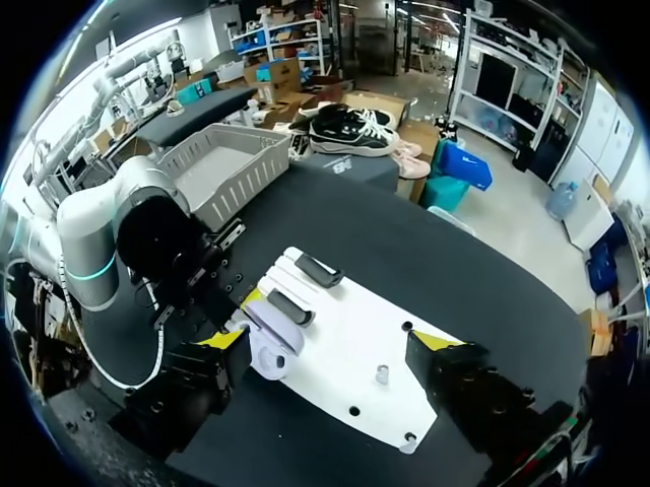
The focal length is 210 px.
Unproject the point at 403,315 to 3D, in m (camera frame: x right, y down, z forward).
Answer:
(0.095, 0.077, 0.255)

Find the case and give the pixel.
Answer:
(266, 342)

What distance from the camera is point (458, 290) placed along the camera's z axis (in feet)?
0.896

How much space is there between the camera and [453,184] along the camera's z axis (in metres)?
1.026

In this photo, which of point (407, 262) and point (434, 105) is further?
point (434, 105)

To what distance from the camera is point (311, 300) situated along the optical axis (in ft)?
0.898

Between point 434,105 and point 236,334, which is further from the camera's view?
point 434,105

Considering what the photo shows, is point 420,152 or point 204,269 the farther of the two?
point 420,152

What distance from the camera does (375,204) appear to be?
366 mm

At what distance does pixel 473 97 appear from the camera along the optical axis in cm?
163.5

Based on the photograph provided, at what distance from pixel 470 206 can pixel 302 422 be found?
171.5 centimetres

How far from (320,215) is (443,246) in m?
0.212

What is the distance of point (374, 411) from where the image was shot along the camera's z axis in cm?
19.6

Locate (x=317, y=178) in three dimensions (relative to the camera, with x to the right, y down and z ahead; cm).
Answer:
(-2.4, -15.6, 41.4)

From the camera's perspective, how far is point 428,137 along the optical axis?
36.89 inches

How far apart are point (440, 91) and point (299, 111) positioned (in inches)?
161.37

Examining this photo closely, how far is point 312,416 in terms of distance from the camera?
0.202 m

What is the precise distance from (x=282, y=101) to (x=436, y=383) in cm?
259.5
